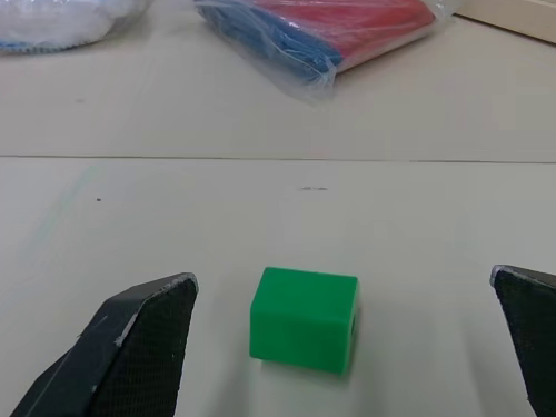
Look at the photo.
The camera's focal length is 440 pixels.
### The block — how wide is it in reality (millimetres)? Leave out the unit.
27

